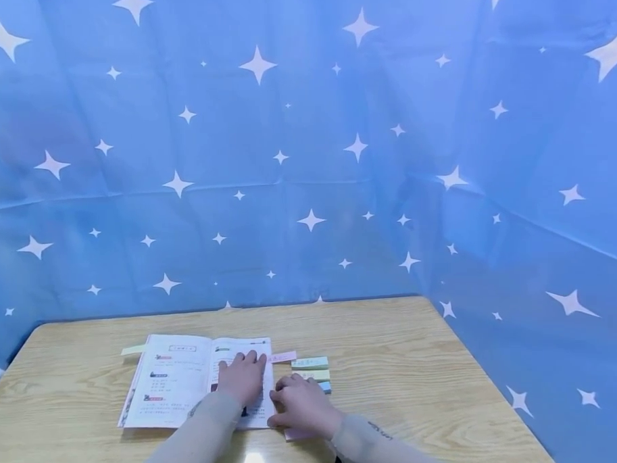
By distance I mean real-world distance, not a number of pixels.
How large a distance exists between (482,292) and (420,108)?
42.0 centimetres

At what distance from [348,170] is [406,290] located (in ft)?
1.36

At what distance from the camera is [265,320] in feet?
2.60

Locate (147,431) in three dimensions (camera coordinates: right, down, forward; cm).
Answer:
(-28.1, 39.0, 52.6)

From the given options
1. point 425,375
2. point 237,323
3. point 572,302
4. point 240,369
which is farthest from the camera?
point 237,323

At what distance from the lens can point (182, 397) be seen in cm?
56.3

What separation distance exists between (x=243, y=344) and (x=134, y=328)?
0.27 meters

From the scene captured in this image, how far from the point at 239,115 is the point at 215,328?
53.9 cm

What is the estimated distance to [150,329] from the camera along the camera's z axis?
0.72 m

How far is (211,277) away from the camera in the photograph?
2.485 ft

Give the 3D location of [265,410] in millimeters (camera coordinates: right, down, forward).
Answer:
(-79, 366, 577)

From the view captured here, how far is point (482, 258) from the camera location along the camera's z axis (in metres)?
0.64

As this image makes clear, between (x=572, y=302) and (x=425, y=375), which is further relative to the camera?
(x=425, y=375)

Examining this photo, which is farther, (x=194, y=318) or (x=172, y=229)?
(x=194, y=318)

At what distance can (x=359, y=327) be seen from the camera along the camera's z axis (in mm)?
779

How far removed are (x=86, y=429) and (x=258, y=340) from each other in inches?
14.01

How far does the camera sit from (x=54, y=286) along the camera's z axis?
2.205 ft

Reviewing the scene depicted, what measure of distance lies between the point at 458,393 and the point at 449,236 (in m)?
0.34

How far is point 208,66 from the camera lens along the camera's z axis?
543 mm

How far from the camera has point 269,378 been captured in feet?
2.09

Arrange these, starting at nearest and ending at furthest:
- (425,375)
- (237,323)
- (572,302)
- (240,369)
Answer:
1. (572,302)
2. (240,369)
3. (425,375)
4. (237,323)

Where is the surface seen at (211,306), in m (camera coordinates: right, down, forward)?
(-0.248, 0.214, 0.794)
